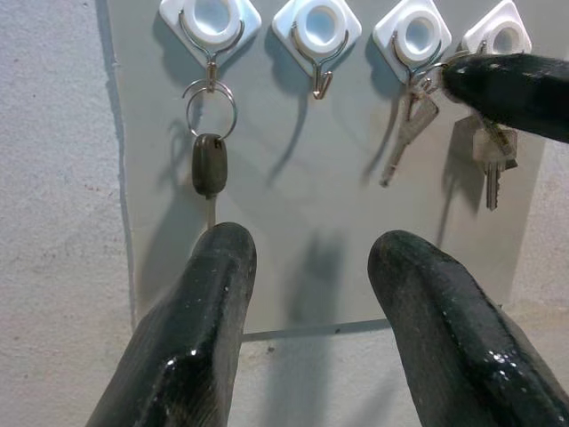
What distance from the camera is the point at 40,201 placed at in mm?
199

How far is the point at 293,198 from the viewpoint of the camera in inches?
9.02

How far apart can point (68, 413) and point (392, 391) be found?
24.5cm

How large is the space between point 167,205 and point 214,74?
79 millimetres

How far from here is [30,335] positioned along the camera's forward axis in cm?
21.9

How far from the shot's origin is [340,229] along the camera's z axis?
9.57 inches

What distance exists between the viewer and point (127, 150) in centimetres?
20.0

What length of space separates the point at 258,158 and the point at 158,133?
5.8 cm

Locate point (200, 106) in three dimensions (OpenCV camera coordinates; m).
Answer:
(-0.048, -0.058, 0.200)

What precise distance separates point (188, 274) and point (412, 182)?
0.674 ft

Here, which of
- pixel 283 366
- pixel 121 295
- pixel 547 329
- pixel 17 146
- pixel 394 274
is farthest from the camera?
pixel 547 329

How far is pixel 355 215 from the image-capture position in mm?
242

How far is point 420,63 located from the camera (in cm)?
21.9

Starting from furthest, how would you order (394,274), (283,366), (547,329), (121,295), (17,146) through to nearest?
(547,329) > (283,366) > (121,295) > (17,146) > (394,274)

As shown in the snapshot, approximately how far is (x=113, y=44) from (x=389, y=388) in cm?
31.5

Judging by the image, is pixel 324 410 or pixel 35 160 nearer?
pixel 35 160

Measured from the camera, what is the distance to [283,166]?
8.73 inches

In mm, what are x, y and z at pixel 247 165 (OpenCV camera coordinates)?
(-24, -27, 216)

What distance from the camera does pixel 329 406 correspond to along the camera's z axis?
0.292m

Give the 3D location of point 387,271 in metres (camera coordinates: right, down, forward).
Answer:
(0.025, 0.015, 0.091)

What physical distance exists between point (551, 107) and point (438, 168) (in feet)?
0.321

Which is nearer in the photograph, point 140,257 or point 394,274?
point 394,274
